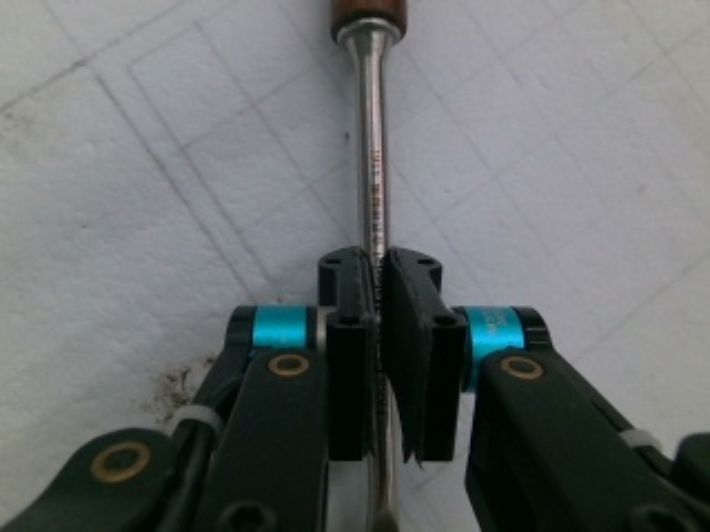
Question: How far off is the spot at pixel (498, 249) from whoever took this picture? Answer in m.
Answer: Roughly 0.121 m.

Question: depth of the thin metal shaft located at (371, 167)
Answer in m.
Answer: Roughly 0.094 m.

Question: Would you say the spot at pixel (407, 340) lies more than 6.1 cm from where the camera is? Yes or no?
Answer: Yes.

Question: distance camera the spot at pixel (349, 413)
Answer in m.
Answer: Roughly 0.079 m.

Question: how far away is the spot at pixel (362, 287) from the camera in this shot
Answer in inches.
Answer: Roughly 3.3 in.

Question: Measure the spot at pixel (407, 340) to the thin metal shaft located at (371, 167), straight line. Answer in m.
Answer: Roughly 0.035 m.

